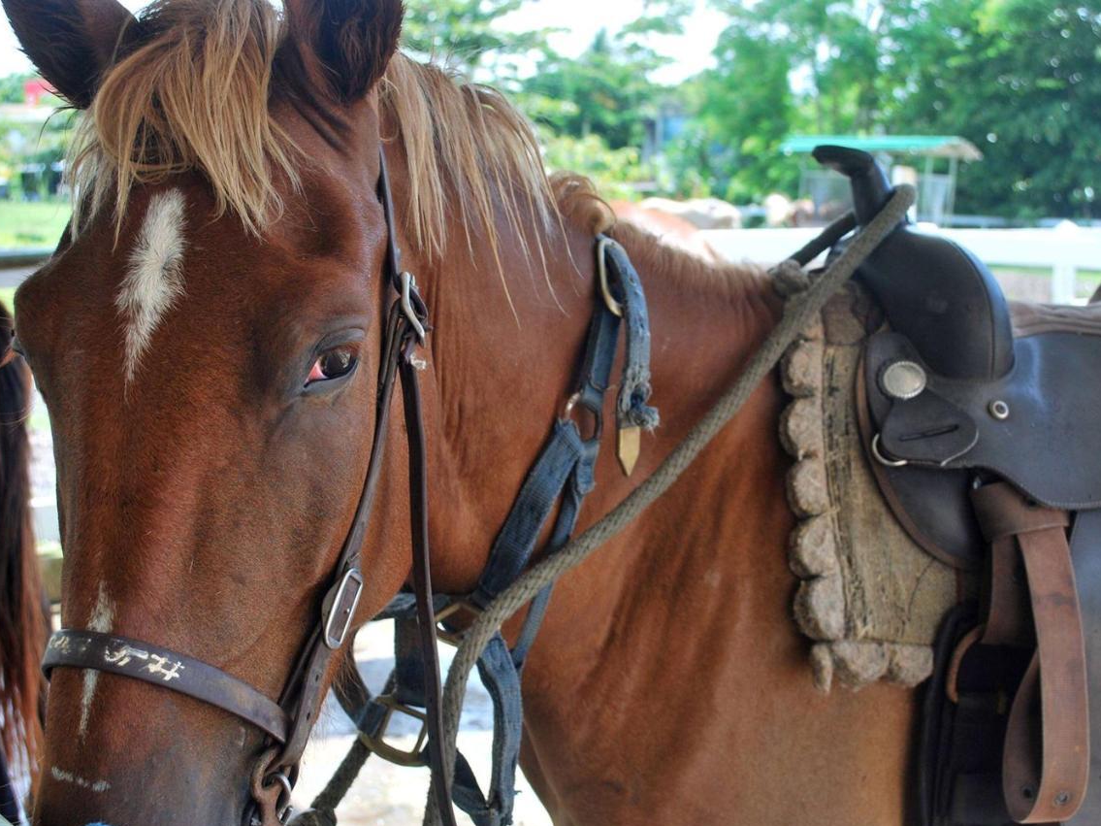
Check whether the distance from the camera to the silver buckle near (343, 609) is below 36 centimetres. no
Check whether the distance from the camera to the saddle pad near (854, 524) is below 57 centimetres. no
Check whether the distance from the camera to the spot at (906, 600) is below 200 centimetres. yes
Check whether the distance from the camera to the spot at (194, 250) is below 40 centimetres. no
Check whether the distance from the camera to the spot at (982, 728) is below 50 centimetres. no
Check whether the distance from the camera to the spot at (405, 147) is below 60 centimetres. no
